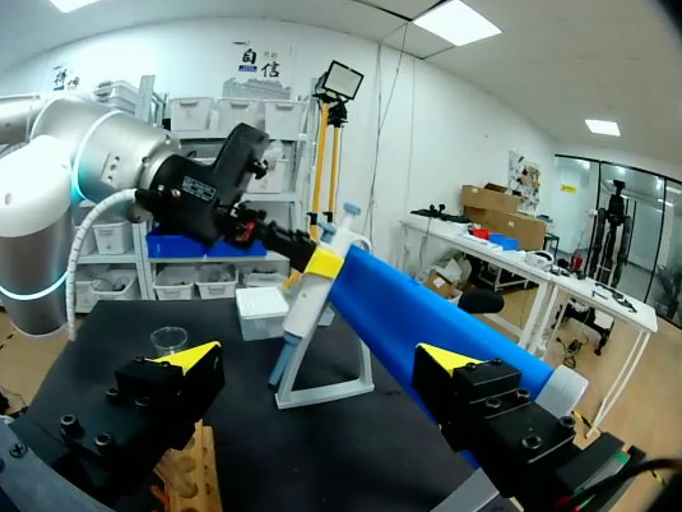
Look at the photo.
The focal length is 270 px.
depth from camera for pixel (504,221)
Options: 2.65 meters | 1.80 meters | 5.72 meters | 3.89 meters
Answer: 2.65 meters
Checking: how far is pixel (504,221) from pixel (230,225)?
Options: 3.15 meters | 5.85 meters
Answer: 3.15 meters
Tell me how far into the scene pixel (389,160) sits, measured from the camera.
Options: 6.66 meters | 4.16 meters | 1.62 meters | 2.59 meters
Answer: 2.59 meters
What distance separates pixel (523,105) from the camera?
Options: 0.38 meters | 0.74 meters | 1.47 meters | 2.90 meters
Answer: 2.90 meters
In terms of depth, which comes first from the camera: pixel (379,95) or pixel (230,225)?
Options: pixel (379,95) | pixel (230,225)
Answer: pixel (230,225)
